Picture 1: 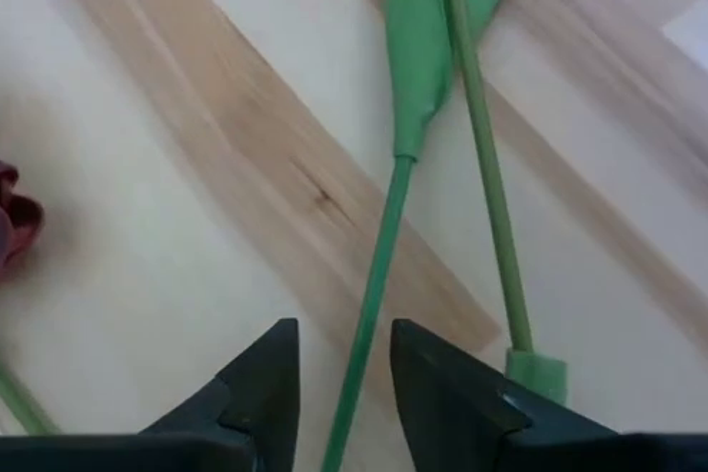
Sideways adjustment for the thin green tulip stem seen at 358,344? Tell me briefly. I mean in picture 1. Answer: Around 0.5cm to the right.
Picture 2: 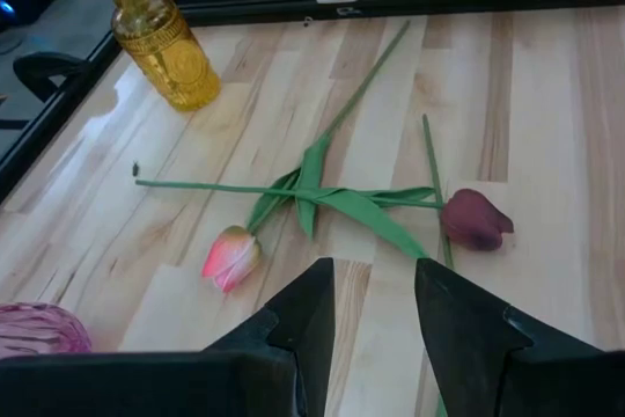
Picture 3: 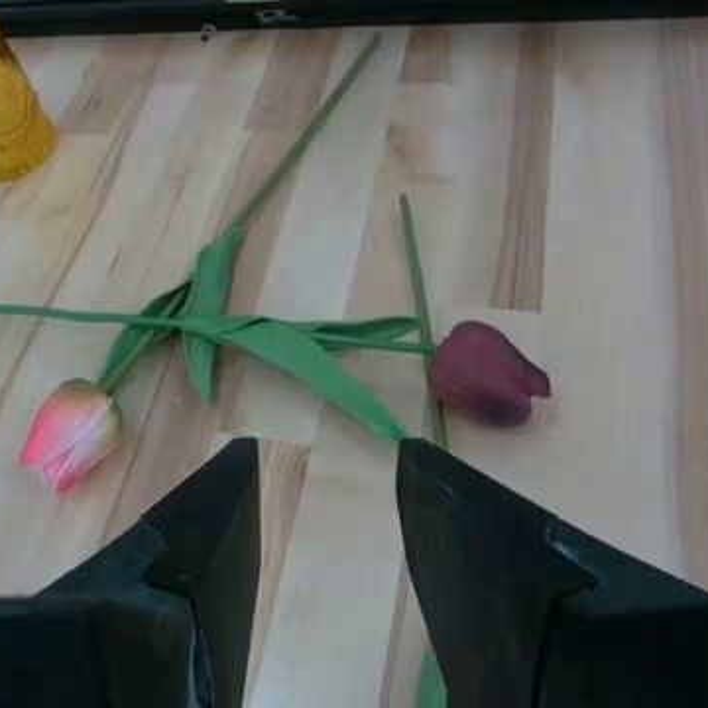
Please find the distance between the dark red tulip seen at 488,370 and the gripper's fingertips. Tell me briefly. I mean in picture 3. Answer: 15.3cm away.
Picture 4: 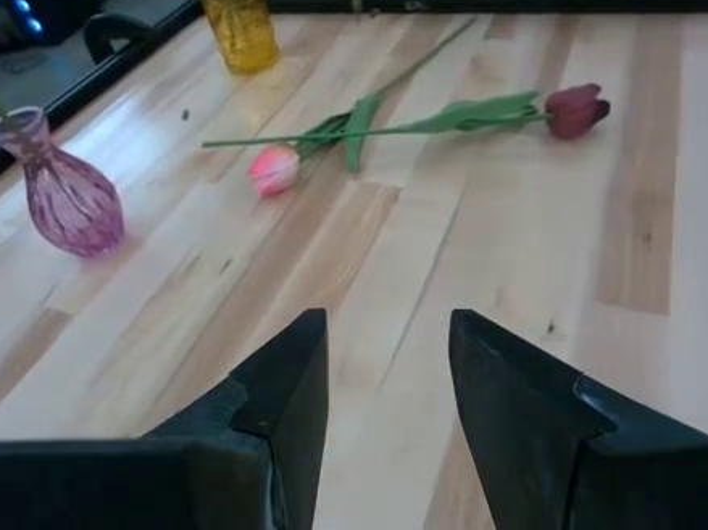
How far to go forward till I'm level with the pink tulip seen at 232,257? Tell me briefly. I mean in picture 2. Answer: 14.1cm forward.
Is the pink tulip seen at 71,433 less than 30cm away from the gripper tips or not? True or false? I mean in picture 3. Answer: True
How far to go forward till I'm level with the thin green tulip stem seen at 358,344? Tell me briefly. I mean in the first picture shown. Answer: Roughly 1.2cm ahead of the tips.
